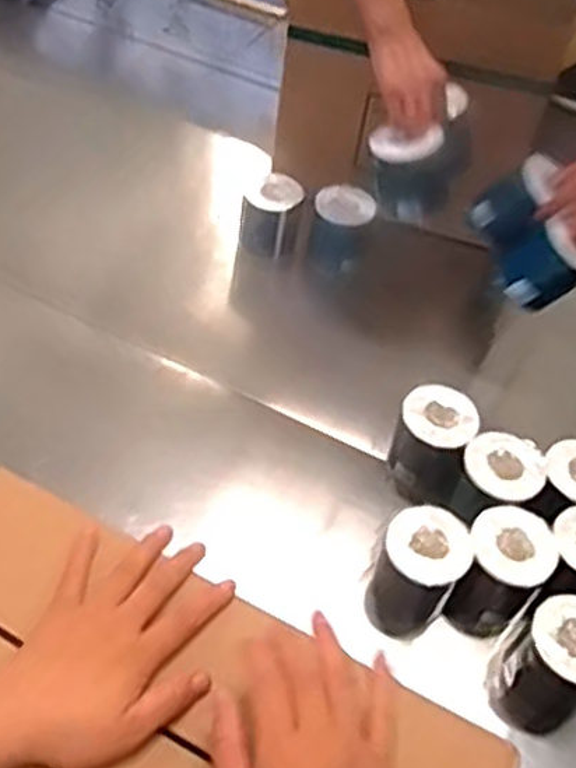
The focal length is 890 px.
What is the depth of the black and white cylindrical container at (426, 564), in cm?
104.7
